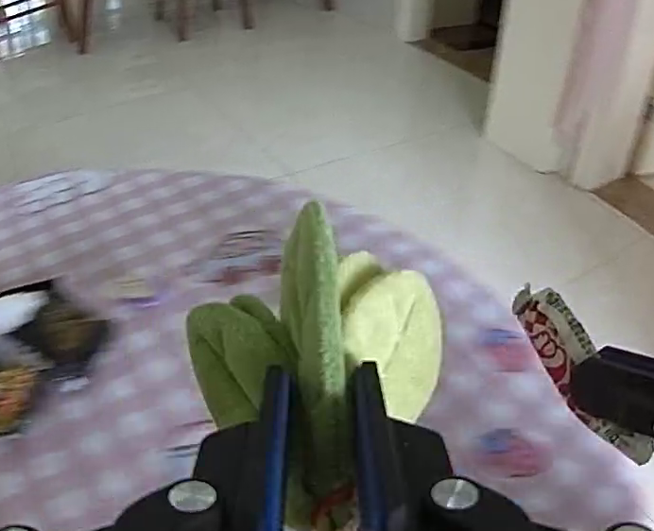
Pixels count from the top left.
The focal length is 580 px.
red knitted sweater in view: no
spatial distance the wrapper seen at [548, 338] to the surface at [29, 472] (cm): 22.2
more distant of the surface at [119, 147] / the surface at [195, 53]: surface at [195, 53]
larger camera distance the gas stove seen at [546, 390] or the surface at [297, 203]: gas stove not found
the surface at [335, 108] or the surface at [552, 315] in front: surface at [552, 315]
